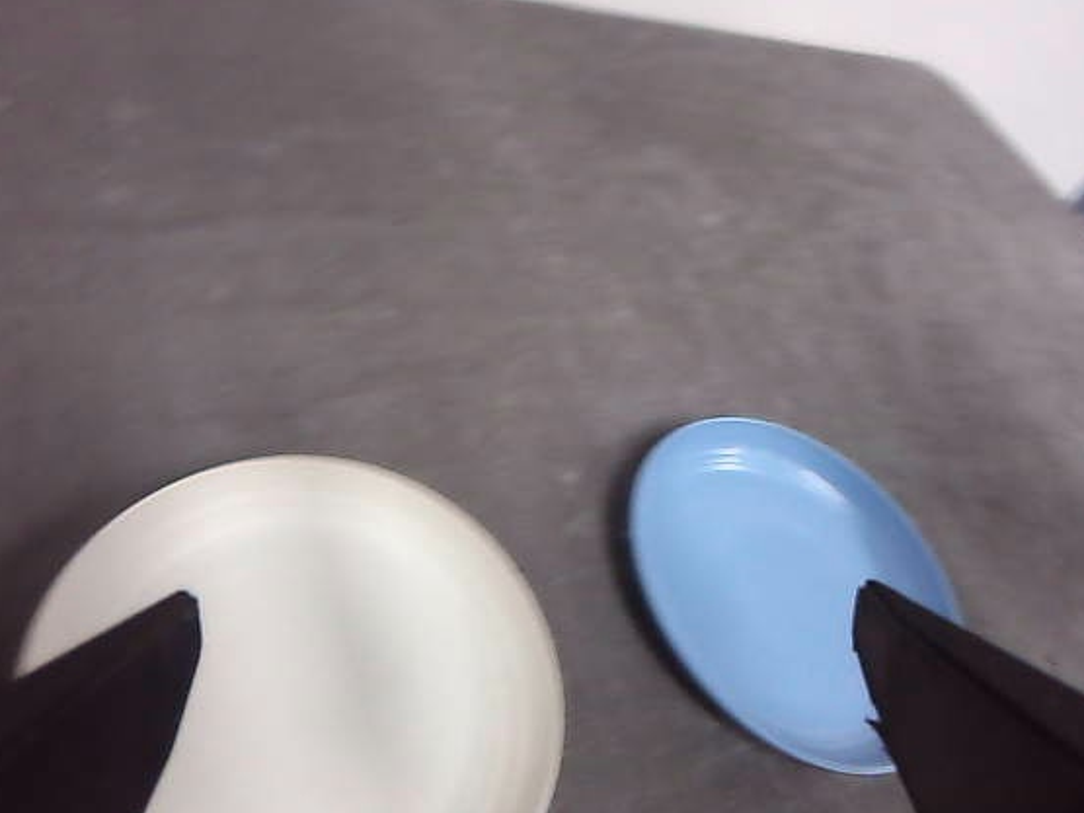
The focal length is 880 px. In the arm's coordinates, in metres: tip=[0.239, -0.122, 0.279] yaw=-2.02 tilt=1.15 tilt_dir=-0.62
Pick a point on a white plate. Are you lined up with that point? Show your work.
White plate: pixel (324, 654)
Spot straight below the gripper: below the picture
Gap right in the picture ≈ -0.001 m
Gap up in the picture ≈ 0.116 m
Picture right, in the arm's axes = (cos(yaw), sin(yaw)) = (cos(-2.02), sin(-2.02)) = (-0.434, -0.901)
Picture up, in the arm's axes = (-sin(yaw), cos(yaw)) = (0.901, -0.434)
Move = gap right × picture right + gap up × picture up = -0.001 × (-0.434, -0.901) + 0.116 × (0.901, -0.434) = (0.105, -0.049) m
Goal = tip + move = (0.239, -0.122) + (0.105, -0.049) = (0.344, -0.171) m
Distance to move = √(0.105² + (-0.049)²) = 0.116 m
Lined up (within 0.02 m)? 0.116 ≥ 0.02, so no
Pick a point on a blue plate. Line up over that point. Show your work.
Blue plate: pixel (780, 583)
Spot straight below the gripper: below the picture
Gap right in the picture ≈ 0.236 m
Gap up in the picture ≈ 0.196 m
Picture right, in the arm's axes = (cos(yaw), sin(yaw)) = (cos(-2.02), sin(-2.02)) = (-0.434, -0.901)
Picture up, in the arm's axes = (-sin(yaw), cos(yaw)) = (0.901, -0.434)
Move = gap right × picture right + gap up × picture up = 0.236 × (-0.434, -0.901) + 0.196 × (0.901, -0.434) = (0.074, -0.298) m
Goal = tip + move = (0.239, -0.122) + (0.074, -0.298) = (0.313, -0.420) m
Distance to move = √(0.074² + (-0.298)²) = 0.307 m
Lined up before the move (within 0.02 m)? 0.307 ≥ 0.02, so no
